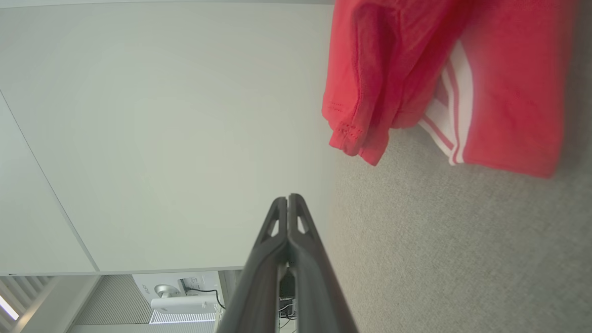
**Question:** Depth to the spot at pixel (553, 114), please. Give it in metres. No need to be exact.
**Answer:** It's roughly 0.10 metres from the lens.

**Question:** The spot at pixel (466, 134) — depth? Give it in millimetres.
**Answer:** The camera is 138 millimetres from the spot at pixel (466, 134).

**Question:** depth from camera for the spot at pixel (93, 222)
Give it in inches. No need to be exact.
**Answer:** It's 33 inches away.

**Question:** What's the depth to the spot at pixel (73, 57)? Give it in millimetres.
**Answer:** It's about 620 millimetres away.

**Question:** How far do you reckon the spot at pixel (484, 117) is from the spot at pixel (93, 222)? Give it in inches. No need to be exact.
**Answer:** Somewhere around 44 inches.

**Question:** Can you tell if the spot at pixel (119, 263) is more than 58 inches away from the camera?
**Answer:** No.

